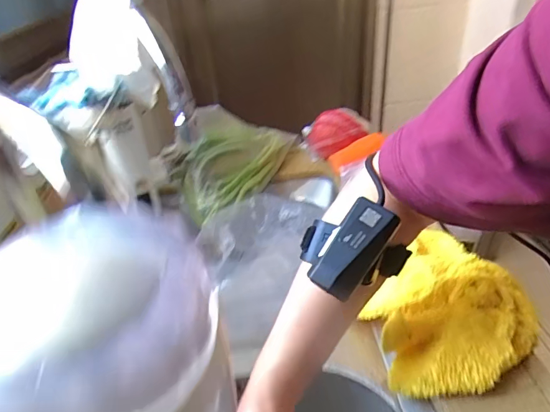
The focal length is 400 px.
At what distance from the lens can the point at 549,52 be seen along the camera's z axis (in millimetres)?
202

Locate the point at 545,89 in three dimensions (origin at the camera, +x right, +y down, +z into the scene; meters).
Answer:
(0.133, -0.058, 0.207)

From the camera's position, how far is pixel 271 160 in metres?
0.659

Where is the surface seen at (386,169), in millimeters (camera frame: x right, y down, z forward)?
(82, -27, 302)

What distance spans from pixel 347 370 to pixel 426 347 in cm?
9.2

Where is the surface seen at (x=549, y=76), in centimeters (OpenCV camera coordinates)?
(13.3, -6.3, 20.4)

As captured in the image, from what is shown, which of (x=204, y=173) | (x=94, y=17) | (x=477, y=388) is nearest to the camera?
(x=477, y=388)

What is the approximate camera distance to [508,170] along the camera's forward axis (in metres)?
0.232

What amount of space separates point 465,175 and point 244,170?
0.425m

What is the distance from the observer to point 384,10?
1.288 metres

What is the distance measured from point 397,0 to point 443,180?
1.236 metres

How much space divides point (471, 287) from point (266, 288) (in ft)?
0.689

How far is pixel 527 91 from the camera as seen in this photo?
21.3 cm

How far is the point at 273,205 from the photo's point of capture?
1.912 feet

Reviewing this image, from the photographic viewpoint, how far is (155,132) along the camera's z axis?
0.961 metres

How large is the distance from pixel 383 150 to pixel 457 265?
19.8 cm

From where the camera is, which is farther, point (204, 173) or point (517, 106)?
point (204, 173)

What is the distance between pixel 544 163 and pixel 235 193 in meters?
0.444

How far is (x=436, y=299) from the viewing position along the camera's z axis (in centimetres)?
39.2

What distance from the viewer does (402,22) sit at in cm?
133.6

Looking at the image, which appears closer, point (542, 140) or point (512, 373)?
point (542, 140)

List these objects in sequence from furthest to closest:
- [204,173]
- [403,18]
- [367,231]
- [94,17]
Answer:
[403,18] → [204,173] → [94,17] → [367,231]
